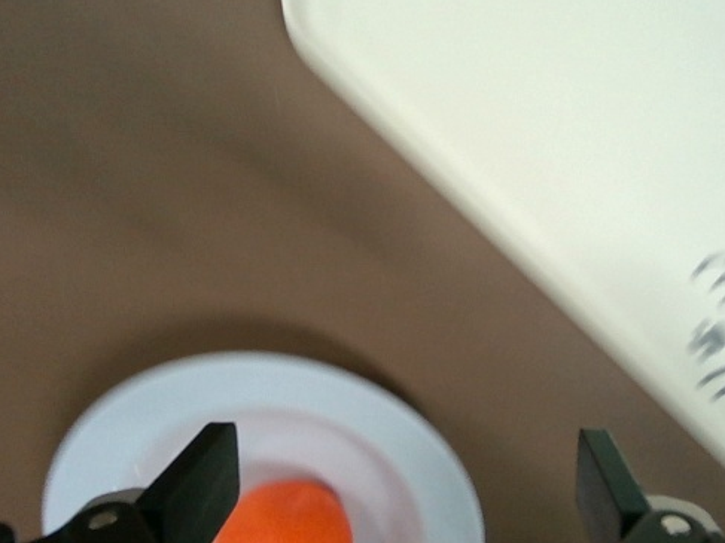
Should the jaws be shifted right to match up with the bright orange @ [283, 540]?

no

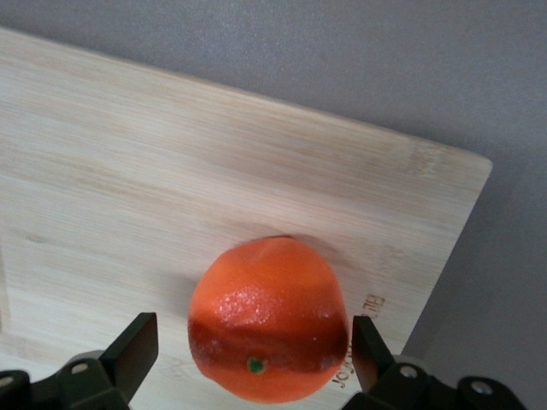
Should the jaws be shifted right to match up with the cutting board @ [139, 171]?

no

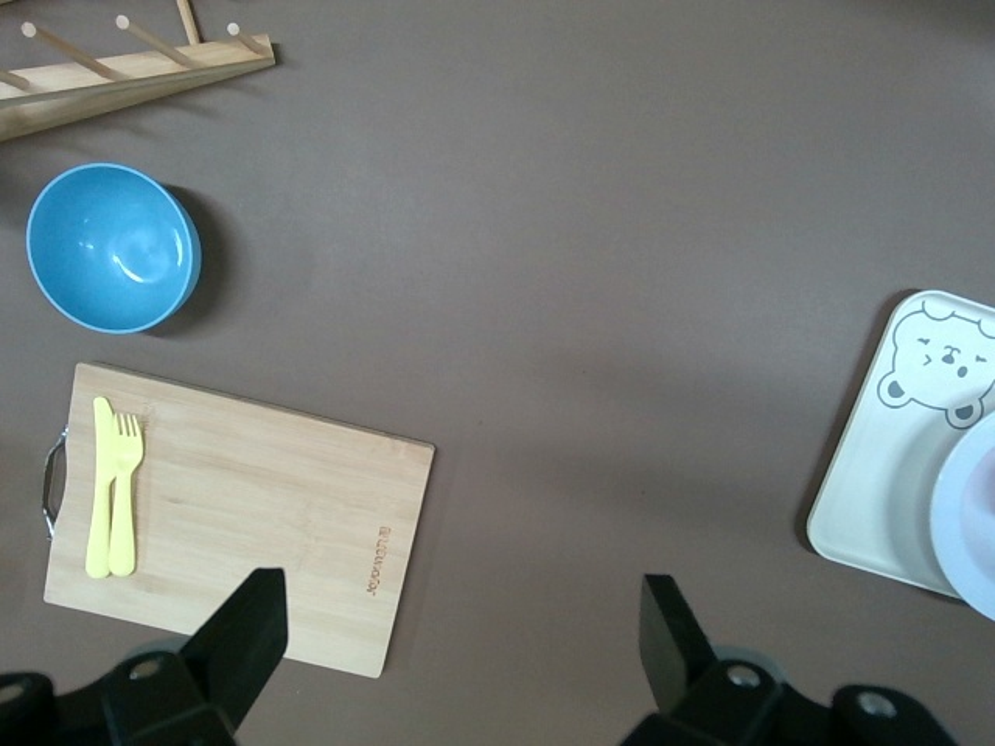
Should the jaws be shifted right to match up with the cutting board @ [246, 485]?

no

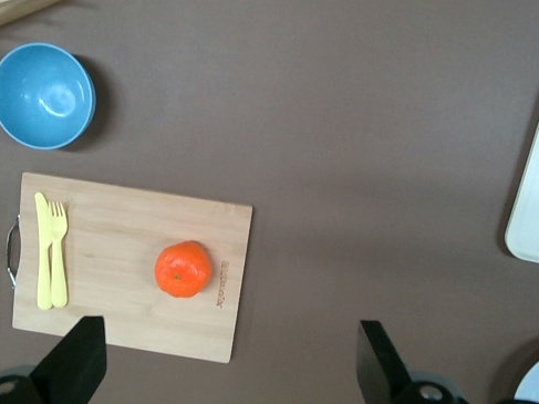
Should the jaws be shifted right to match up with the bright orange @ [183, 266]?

no

